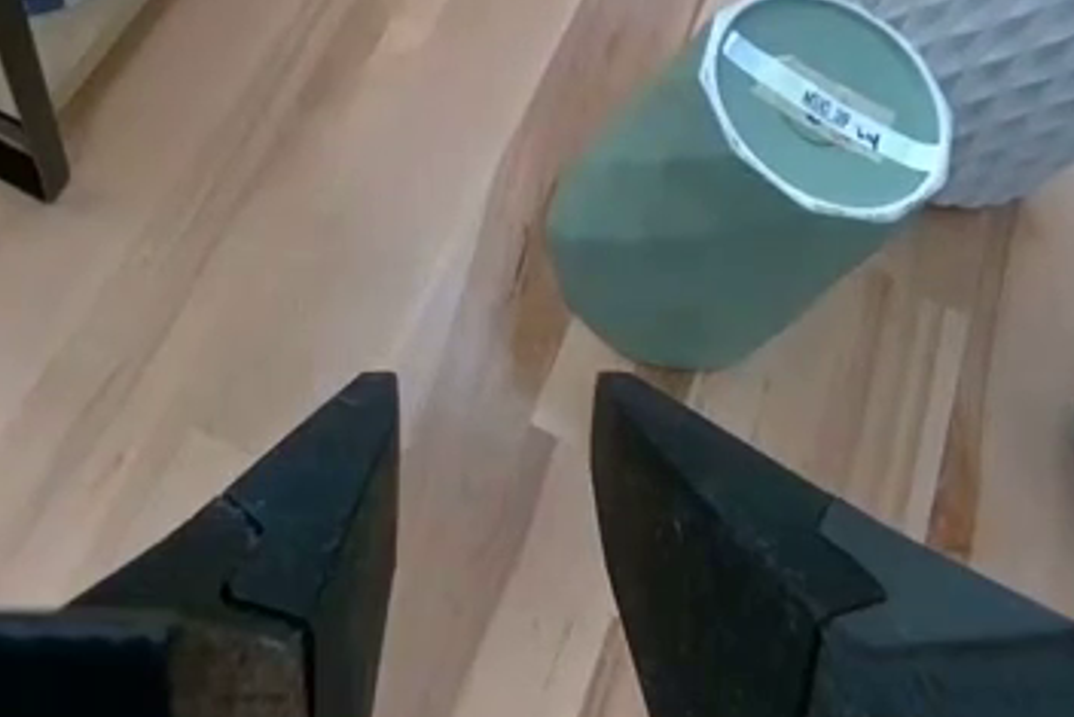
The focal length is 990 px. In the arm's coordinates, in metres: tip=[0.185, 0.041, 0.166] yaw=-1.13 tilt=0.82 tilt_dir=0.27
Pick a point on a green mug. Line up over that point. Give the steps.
Green mug: at (767, 163)
Where the gripper would land: (335, 605)
Gap right in the image ≈ 0.094 m
Gap up in the image ≈ 0.095 m
Image right, in the arm's axes = (cos(yaw), sin(yaw)) = (cos(-1.13), sin(-1.13)) = (0.427, -0.904)
Image up, in the arm's axes = (-sin(yaw), cos(yaw)) = (0.904, 0.427)
Move = gap right × image right + gap up × image up = 0.094 × (0.427, -0.904) + 0.095 × (0.904, 0.427) = (0.126, -0.044) m
Goal = tip + move = (0.185, 0.041) + (0.126, -0.044) = (0.311, -0.003) m
Distance to move = √(0.126² + (-0.044)²) = 0.133 m
Lined up before moving (within 0.02 m)? 0.133 ≥ 0.02, so no
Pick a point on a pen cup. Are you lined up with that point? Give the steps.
Pen cup: at (1066, 44)
Where the gripper would land: (335, 605)
Gap right in the image ≈ 0.195 m
Gap up in the image ≈ 0.146 m
Image right, in the arm's axes = (cos(yaw), sin(yaw)) = (cos(-1.13), sin(-1.13)) = (0.427, -0.904)
Image up, in the arm's axes = (-sin(yaw), cos(yaw)) = (0.904, 0.427)
Move = gap right × image right + gap up × image up = 0.195 × (0.427, -0.904) + 0.146 × (0.904, 0.427) = (0.215, -0.114) m
Goal = tip + move = (0.185, 0.041) + (0.215, -0.114) = (0.400, -0.073) m
Distance to move = √(0.215² + (-0.114)²) = 0.243 m
Lined up (within 0.02 m)? 0.243 ≥ 0.02, so no
